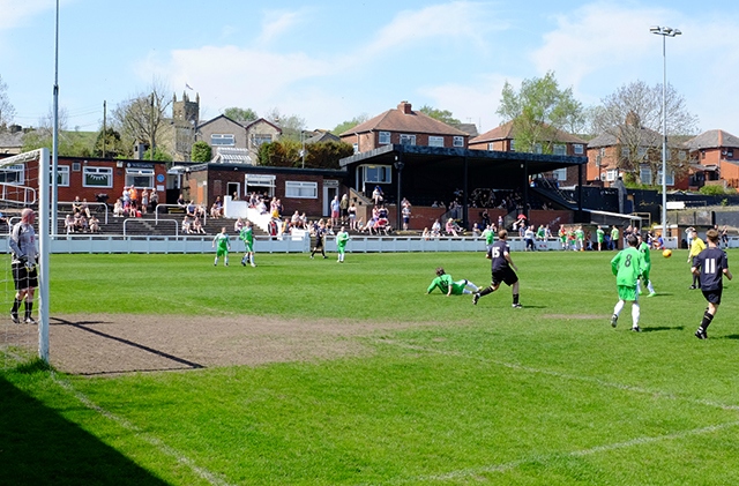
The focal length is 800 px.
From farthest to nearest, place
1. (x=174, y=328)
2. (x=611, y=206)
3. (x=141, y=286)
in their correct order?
(x=611, y=206)
(x=141, y=286)
(x=174, y=328)

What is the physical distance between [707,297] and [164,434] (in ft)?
31.1

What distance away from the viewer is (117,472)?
6.10m

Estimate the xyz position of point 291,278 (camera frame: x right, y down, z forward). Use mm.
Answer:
(-2491, 1144, 25688)

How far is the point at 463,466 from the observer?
6.43m

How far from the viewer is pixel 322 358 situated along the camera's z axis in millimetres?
11141

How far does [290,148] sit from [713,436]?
2786 inches

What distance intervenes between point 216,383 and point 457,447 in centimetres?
344

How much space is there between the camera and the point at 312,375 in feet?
32.4

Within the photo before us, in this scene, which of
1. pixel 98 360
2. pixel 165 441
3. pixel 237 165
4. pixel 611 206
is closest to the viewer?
pixel 165 441

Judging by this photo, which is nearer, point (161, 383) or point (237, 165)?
point (161, 383)

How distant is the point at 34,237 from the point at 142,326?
2.39 meters

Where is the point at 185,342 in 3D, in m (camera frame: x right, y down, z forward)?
(-2.82, 1.52, 12.32)

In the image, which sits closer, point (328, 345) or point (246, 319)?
point (328, 345)

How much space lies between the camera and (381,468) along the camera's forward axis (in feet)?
20.9

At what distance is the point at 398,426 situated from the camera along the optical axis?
7.58 meters

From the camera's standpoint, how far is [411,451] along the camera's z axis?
680 cm

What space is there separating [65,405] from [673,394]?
652 centimetres

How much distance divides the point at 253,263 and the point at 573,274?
12375 mm

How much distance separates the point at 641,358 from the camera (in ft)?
36.9

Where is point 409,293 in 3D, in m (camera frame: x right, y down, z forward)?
(1.04, 1.33, 21.00)

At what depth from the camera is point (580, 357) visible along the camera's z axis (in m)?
11.4

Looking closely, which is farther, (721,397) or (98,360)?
(98,360)
